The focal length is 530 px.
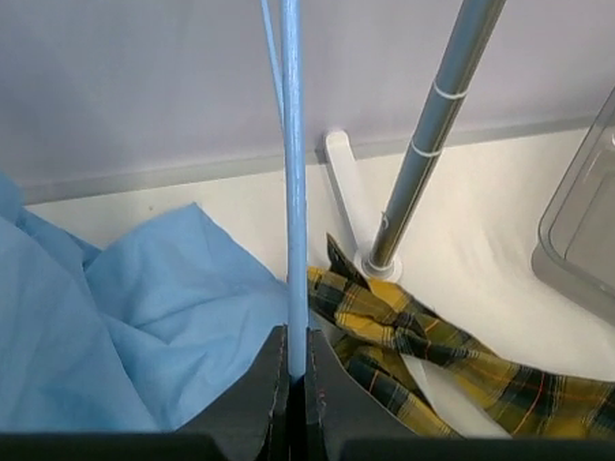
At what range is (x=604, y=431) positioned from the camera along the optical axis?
0.47 meters

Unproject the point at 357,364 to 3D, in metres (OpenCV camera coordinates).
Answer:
(0.048, 0.129, 0.502)

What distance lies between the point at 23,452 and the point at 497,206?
686mm

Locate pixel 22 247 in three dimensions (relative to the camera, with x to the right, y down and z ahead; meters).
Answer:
(-0.227, 0.014, 0.421)

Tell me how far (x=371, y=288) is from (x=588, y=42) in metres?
0.38

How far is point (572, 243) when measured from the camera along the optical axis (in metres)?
0.65

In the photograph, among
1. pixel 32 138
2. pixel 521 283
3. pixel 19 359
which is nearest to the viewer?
pixel 19 359

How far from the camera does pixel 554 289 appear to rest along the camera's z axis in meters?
0.62

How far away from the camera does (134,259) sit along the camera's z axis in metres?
0.56

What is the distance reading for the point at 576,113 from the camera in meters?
0.74

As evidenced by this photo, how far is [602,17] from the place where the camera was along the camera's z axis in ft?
1.90

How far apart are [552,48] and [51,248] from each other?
58.6 centimetres

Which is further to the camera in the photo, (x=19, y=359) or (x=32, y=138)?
(x=32, y=138)

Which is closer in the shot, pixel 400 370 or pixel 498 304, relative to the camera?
pixel 400 370

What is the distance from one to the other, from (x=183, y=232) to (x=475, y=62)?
1.270 ft

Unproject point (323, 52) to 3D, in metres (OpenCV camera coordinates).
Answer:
(0.016, -0.178, 0.549)

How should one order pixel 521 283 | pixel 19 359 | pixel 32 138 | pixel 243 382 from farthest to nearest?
1. pixel 521 283
2. pixel 32 138
3. pixel 19 359
4. pixel 243 382

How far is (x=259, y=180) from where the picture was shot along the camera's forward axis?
66.6 centimetres

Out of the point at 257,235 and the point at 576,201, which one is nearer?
the point at 257,235

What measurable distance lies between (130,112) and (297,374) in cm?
52.5

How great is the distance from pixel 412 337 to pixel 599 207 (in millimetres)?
344

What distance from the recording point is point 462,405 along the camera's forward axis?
54.8 cm

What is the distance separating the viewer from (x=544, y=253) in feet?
1.79
